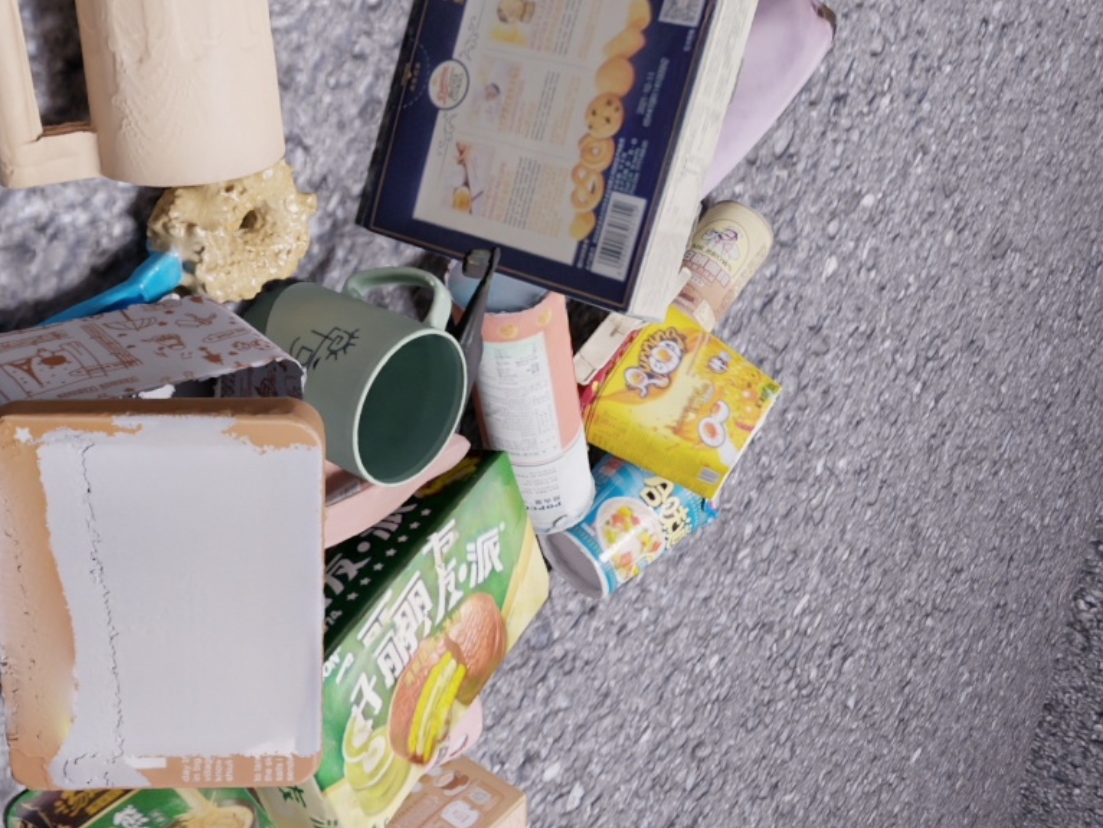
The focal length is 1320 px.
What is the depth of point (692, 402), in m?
0.865
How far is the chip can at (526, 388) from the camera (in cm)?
83.5
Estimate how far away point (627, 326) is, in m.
0.834
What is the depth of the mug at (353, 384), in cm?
69.3
